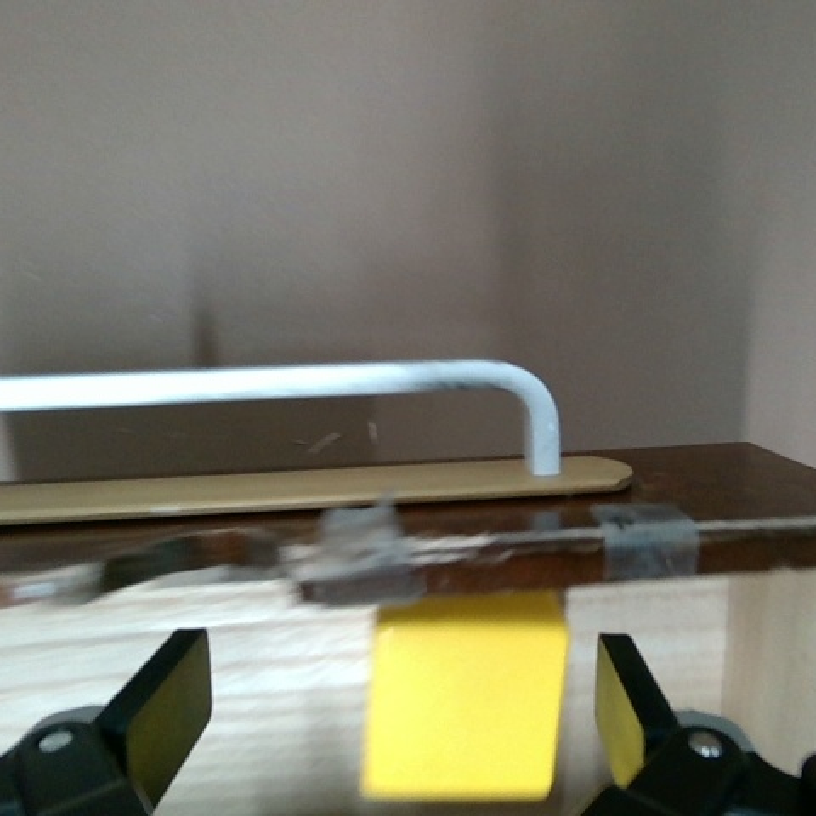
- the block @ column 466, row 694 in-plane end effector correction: Right 0.014 m, down 0.013 m
